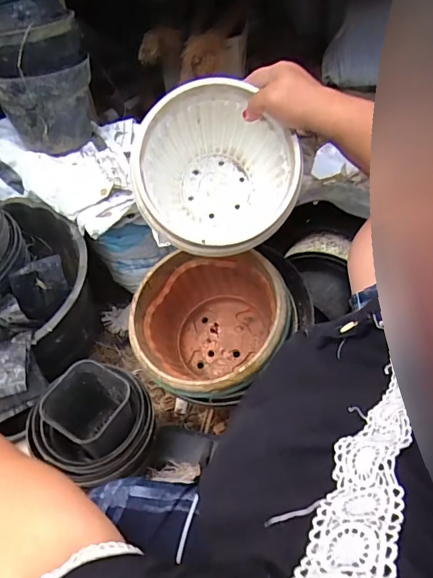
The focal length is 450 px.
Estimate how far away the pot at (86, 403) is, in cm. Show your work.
Edge pixels: (56, 380), (126, 437)
Actual size: about 13.5 cm
Size in the image = sqrt((126 - 56)^2 + (437 - 380)^2) = 90 px
Distance = focal length * actual size / size in the image = 450 * 13.5 / 90 = 67.5 cm
